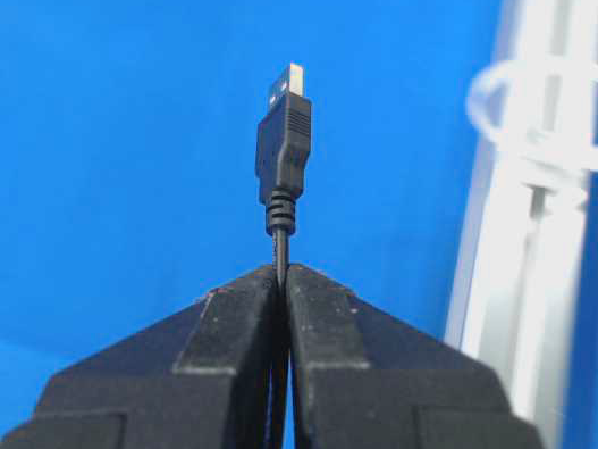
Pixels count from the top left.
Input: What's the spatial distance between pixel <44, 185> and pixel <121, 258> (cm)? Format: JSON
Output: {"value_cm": 3.8}
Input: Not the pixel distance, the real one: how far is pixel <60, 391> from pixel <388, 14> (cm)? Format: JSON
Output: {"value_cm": 23.9}
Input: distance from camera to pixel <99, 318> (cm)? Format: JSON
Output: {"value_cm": 22.7}
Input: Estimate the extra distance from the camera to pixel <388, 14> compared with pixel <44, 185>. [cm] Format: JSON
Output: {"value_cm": 4.8}
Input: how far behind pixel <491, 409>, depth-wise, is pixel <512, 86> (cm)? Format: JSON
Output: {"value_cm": 16.6}
